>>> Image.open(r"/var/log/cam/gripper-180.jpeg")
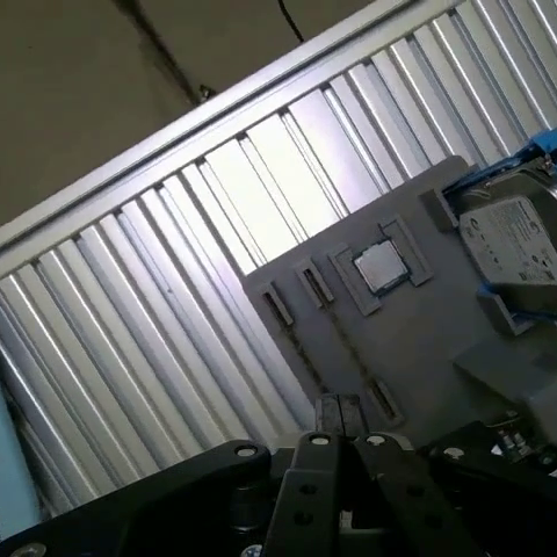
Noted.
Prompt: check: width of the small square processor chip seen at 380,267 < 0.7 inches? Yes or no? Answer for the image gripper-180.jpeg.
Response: no

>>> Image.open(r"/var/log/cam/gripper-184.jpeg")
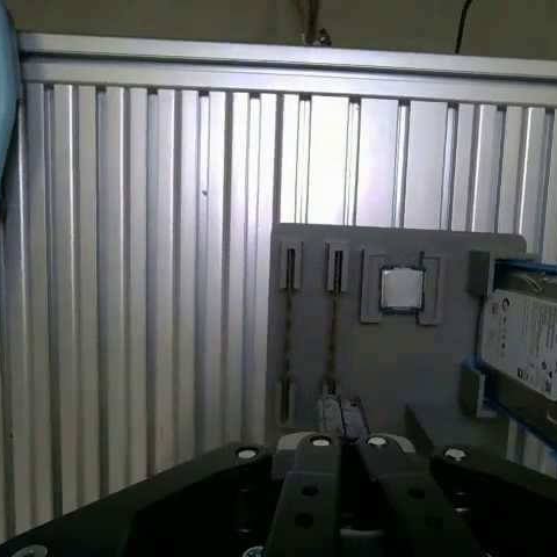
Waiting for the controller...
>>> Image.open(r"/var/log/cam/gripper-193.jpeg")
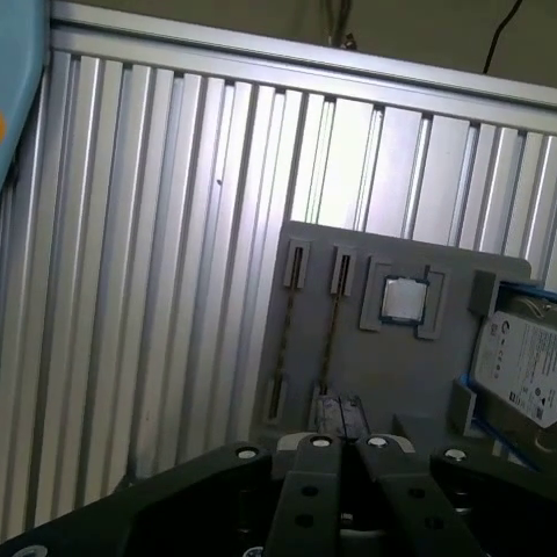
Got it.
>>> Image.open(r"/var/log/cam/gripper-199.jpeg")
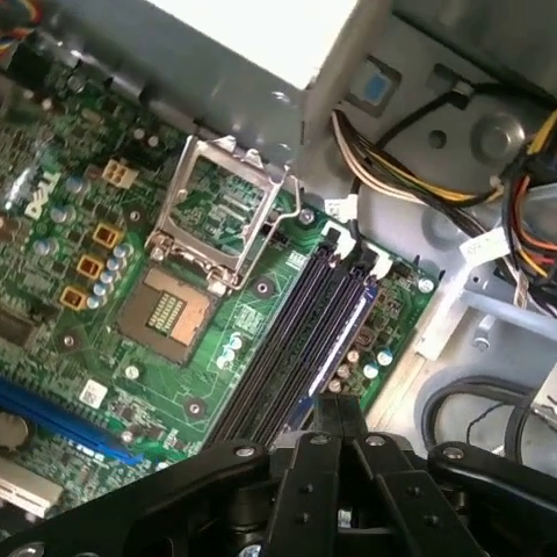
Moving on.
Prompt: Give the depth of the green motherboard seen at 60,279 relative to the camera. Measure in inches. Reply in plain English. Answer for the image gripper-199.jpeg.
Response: It's 9.3 inches away.

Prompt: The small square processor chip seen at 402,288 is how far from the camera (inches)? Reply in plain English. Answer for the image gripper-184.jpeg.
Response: 14.0 inches, roughly.

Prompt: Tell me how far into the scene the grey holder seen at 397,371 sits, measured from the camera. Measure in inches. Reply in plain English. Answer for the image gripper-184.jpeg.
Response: That's 14.8 inches.

